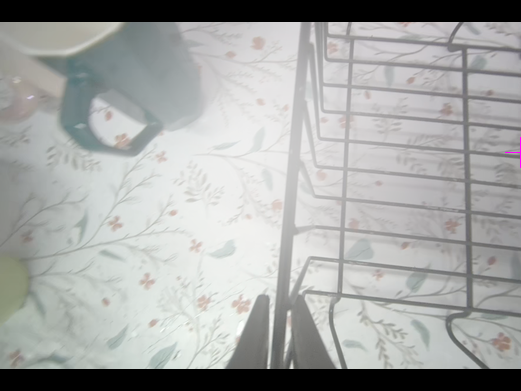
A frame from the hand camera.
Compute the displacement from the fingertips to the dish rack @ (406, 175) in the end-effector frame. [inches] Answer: 5.1 inches right, 0.5 inches up, 4.8 inches forward.
